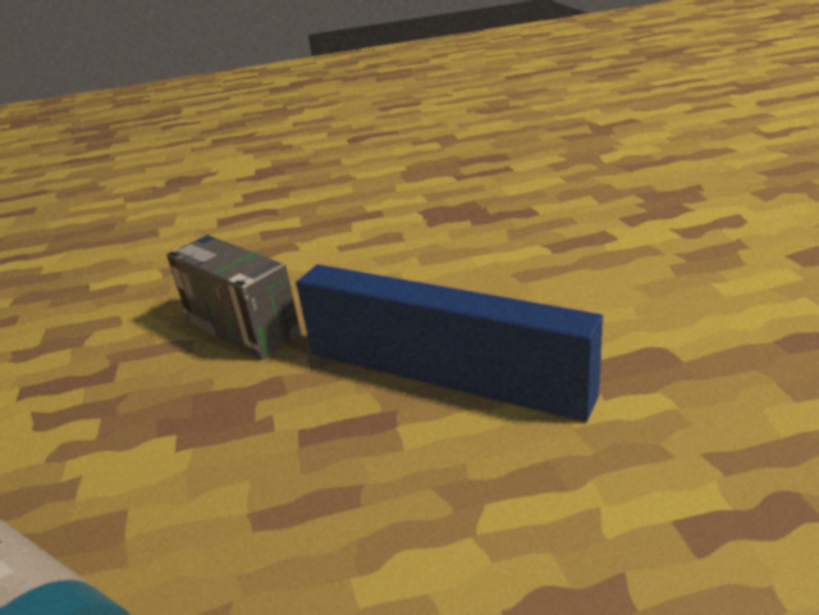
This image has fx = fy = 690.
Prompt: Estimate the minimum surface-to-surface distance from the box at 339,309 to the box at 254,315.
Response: 0.014m

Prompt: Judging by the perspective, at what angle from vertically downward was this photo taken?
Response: 58°

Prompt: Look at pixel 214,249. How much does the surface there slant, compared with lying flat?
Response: 0°

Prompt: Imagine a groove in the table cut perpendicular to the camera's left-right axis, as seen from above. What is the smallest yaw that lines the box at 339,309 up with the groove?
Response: 58°

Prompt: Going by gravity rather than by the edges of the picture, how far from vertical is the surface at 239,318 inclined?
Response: 0°

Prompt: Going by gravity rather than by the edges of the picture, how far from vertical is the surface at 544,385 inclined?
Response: 0°

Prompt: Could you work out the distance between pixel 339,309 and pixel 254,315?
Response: 0.043m

